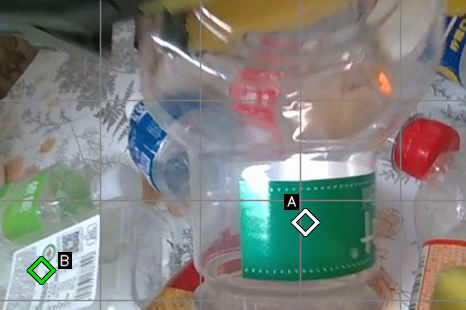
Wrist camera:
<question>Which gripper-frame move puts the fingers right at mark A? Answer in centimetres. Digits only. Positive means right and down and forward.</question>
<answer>[2, -1, 1]</answer>
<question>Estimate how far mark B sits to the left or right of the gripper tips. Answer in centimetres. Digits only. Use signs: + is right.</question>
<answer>-10</answer>
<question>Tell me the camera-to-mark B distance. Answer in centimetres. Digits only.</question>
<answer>32</answer>
